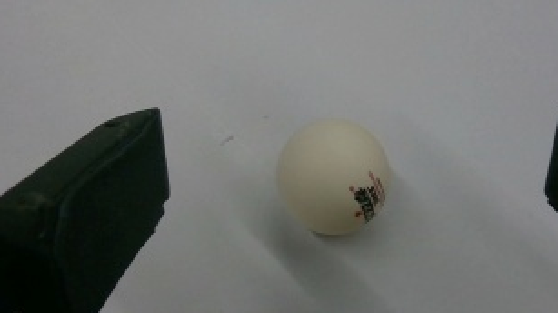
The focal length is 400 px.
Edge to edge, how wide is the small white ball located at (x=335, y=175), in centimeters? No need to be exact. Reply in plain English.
The true width of the small white ball located at (x=335, y=175) is 4 centimeters.

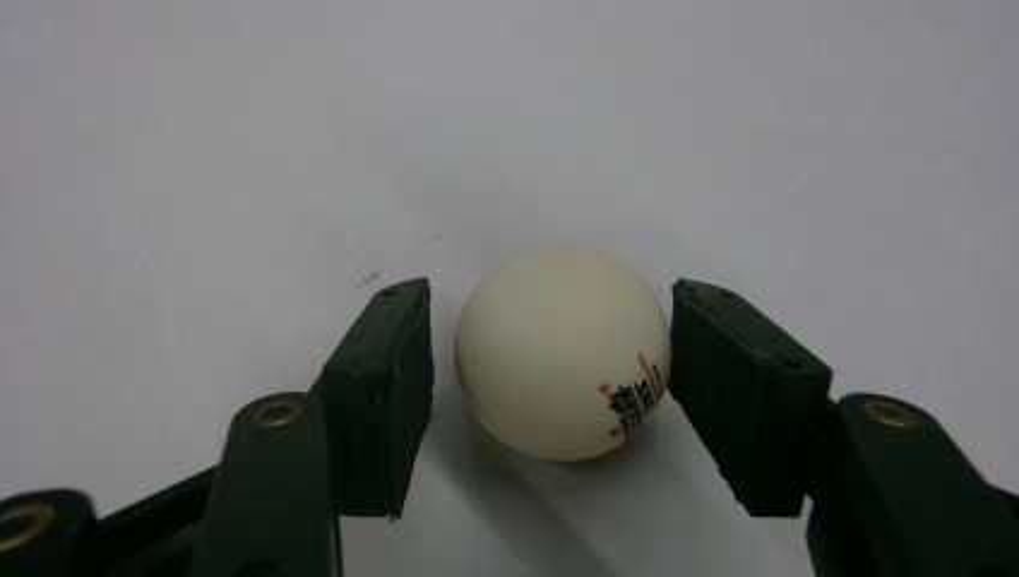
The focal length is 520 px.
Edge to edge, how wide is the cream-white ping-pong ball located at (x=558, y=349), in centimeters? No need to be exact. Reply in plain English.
The true width of the cream-white ping-pong ball located at (x=558, y=349) is 3 centimeters.

